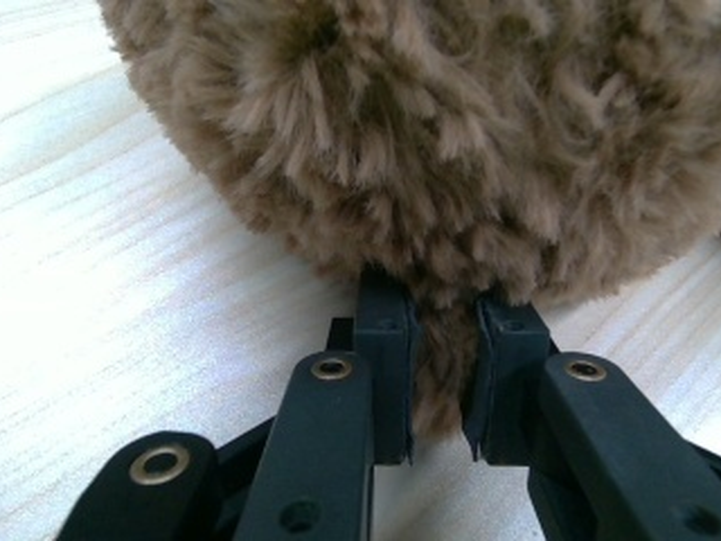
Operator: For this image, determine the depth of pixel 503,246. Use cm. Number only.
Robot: 7.4
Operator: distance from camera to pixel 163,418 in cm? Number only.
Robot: 10.2
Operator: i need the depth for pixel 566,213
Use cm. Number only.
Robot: 7.9
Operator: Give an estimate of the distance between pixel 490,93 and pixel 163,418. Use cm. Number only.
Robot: 8.7
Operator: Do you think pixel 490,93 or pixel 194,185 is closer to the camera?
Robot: pixel 490,93
